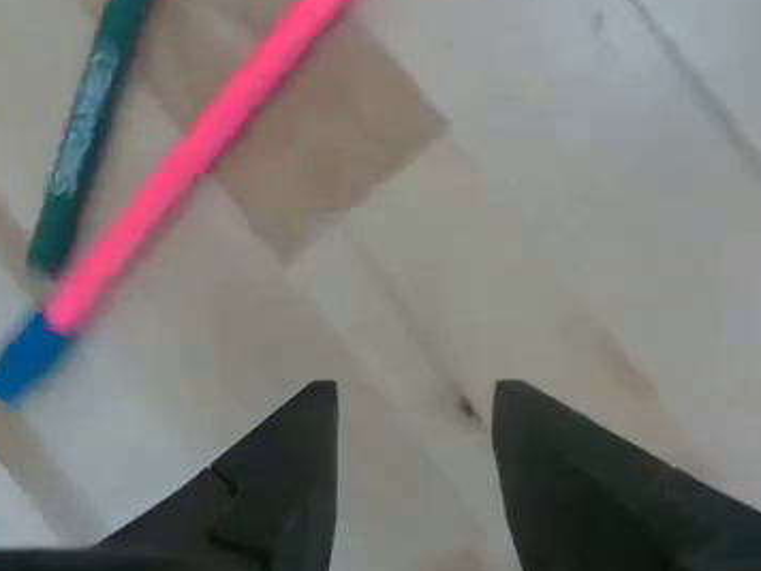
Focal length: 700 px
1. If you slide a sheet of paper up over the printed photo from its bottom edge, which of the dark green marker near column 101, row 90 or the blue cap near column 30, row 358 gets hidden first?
The blue cap.
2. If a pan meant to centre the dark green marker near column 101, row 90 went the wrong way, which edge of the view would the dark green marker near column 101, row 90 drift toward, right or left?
Left.
